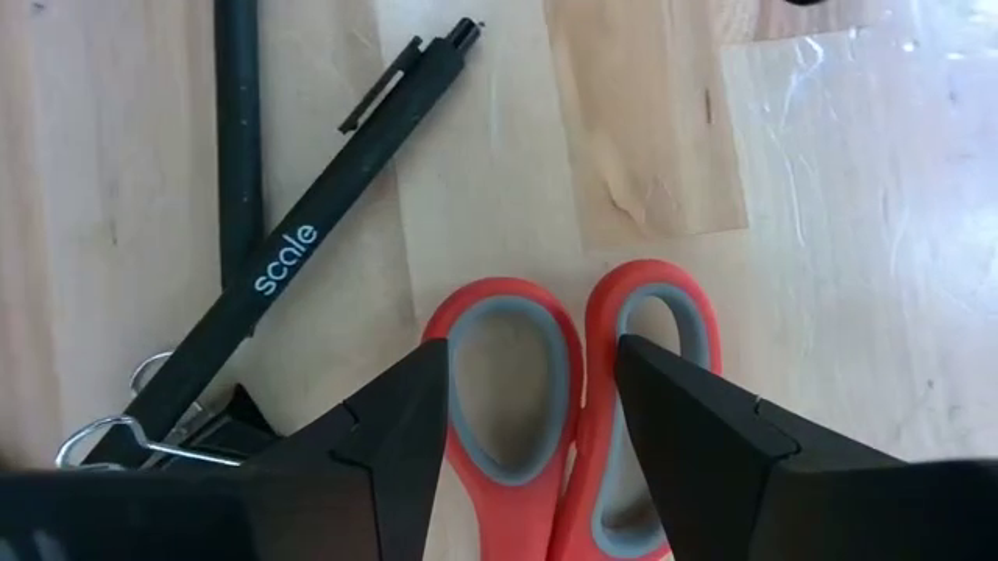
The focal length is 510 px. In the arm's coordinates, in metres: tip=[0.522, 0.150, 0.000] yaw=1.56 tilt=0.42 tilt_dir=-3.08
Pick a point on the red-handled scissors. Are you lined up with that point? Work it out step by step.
Red-handled scissors: pixel (502, 301)
Where the gripper would land: (545, 364)
Offset right in the picture: about -0.009 m
Offset up in the picture: about 0.013 m
Picture right, in the arm's axes = (cos(yaw), sin(yaw)) = (cos(1.56), sin(1.56)) = (0.011, 1.000)
Picture up, in the arm's axes = (-sin(yaw), cos(yaw)) = (-1.000, 0.011)
Move = offset right * picture right + offset up * picture up = -0.009 * (0.011, 1.000) + 0.013 * (-1.000, 0.011) = (-0.013, -0.009) m
Target = tip + move = (0.522, 0.150) + (-0.013, -0.009) = (0.509, 0.141) m
Distance to move = sqrt((-0.013)^2 + (-0.009)^2) = 0.016 m
Lined up (within 0.02 m)? 0.016 < 0.02, so yes
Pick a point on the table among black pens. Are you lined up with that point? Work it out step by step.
Table among black pens: pixel (298, 257)
Where the gripper would land: (545, 364)
Offset right in the picture: about -0.050 m
Offset up in the picture: about 0.021 m
Picture right, in the arm's axes = (cos(yaw), sin(yaw)) = (cos(1.56), sin(1.56)) = (0.011, 1.000)
Picture up, in the arm's axes = (-sin(yaw), cos(yaw)) = (-1.000, 0.011)
Move = offset right * picture right + offset up * picture up = -0.050 * (0.011, 1.000) + 0.021 * (-1.000, 0.011) = (-0.022, -0.050) m
Target = tip + move = (0.522, 0.150) + (-0.022, -0.050) = (0.500, 0.100) m
Distance to move = sqrt((-0.022)^2 + (-0.050)^2) = 0.055 m
Lined up (within 0.02 m)? 0.055 >= 0.02, so no
